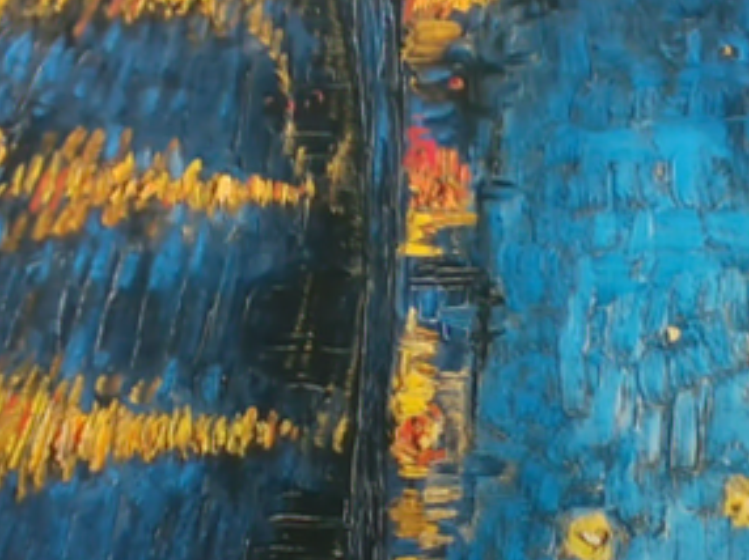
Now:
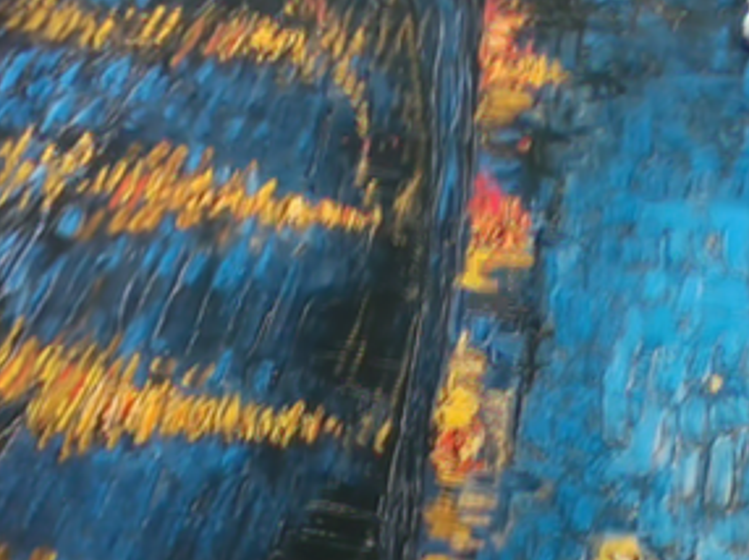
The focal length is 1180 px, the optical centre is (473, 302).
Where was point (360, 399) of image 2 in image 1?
[313, 395]
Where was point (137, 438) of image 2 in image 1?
[92, 465]
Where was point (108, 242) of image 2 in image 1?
[35, 249]
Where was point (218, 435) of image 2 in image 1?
[174, 453]
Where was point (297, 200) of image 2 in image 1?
[225, 178]
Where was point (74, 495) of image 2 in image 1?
[36, 536]
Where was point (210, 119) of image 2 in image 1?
[124, 93]
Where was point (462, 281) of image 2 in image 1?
[405, 250]
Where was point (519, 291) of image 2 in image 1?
[466, 254]
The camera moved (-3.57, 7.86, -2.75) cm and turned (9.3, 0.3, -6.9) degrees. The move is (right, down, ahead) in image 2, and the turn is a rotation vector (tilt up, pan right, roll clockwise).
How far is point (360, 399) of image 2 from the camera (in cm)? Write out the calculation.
Same point in image 1: (313, 395)
Lens distortion: small
Without the rotation = (313, 395) rotated by (-9.3, -0.3, 6.9) degrees = (281, 571)
Shift in y = 571 - 399 = 172 px
Pixels from centre = 571 - 302 = 269 px
Depth = (focal length * move down - pixels from centre * move ahead) / shift = (1180 * 7.86 - 269 * (-2.75)) / 172 = (9274.8 - (-739.75)) / 172 = 10014.55 / 172 = 58.2 cm
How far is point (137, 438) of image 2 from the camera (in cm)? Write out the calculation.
Same point in image 1: (92, 465)
Lens distortion: small
Without the rotation = (92, 465) rotated by (-9.3, -0.3, 6.9) degrees = (43, 616)
Shift in y = 616 - 438 = 178 px
Pixels from centre = 616 - 302 = 314 px
Depth = (focal length * move down - pixels from centre * move ahead) / shift = (1180 * 7.86 - 314 * (-2.75)) / 178 = (9274.8 - (-863.5)) / 178 = 10138.3 / 178 = 57.0 cm
